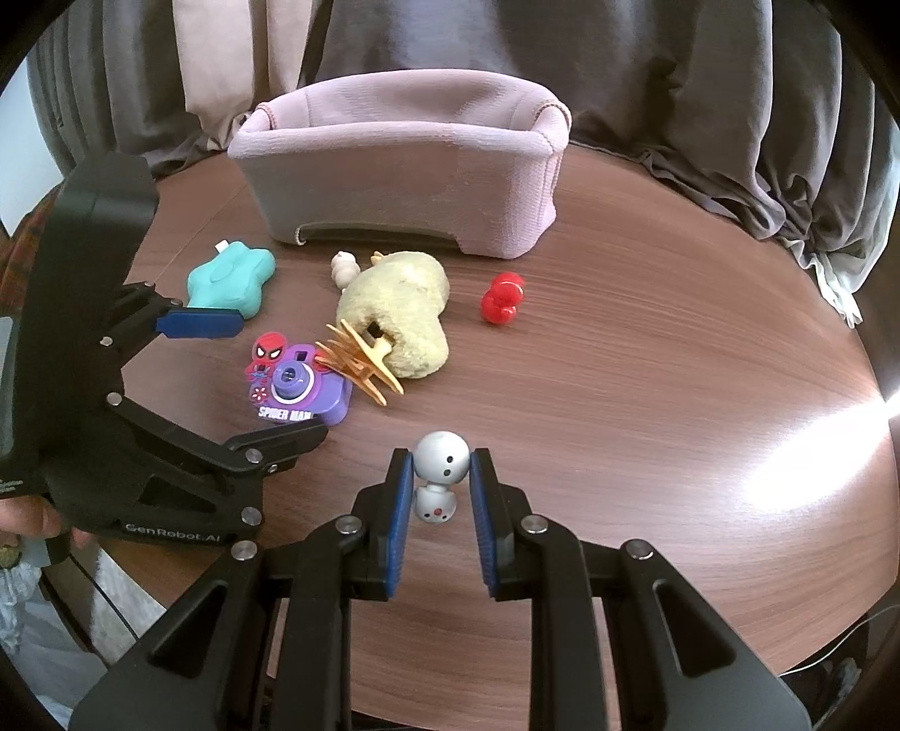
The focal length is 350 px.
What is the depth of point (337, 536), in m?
0.072
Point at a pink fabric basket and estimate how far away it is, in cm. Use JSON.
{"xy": [405, 175], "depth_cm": 18.0}
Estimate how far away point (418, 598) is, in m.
0.128
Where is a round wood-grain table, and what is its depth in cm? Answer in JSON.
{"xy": [647, 394], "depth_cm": 18.1}
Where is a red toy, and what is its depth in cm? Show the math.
Location: (502, 298)
Edges: (486, 290), (518, 306)
Size in the image = √((518 - 486)² + (306 - 290)²) = 36 px
Physical size ≈ 2.0 cm
Depth = focal length × physical size / size in the image = 350 × 2.0 / 36 = 19.4 cm
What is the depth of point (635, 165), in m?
0.378
